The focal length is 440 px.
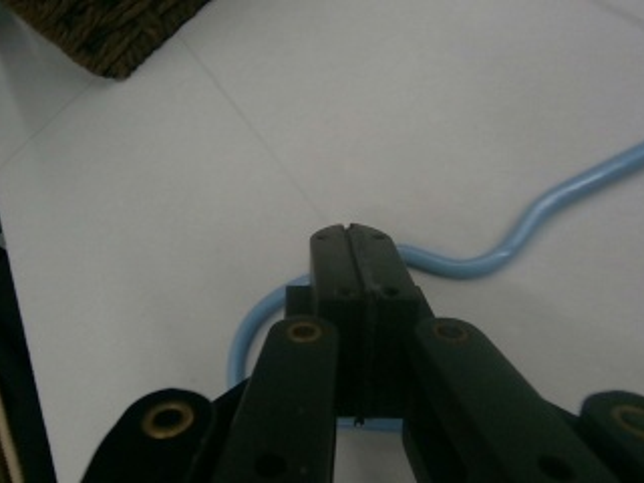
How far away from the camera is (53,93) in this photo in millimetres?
197

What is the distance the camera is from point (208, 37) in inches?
6.72

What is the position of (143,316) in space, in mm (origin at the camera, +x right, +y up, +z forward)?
(-57, -24, 136)

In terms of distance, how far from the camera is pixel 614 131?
0.10 m

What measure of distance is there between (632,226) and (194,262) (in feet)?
0.38

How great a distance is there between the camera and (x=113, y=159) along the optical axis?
0.17 meters

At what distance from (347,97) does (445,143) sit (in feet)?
0.12

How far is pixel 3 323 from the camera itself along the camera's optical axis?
25.8cm

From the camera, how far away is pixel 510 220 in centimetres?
10.7

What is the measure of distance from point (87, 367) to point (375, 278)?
0.11 m

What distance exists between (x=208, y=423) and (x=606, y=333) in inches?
3.26

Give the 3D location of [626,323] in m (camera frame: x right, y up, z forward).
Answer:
(0.063, -0.017, 0.091)

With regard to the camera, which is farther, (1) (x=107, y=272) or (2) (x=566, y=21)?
(1) (x=107, y=272)

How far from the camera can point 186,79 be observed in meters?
0.17

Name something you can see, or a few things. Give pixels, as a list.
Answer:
- blue wire [526,216]

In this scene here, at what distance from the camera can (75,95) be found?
0.19 metres

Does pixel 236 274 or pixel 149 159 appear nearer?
pixel 236 274

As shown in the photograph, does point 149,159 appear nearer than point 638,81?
No
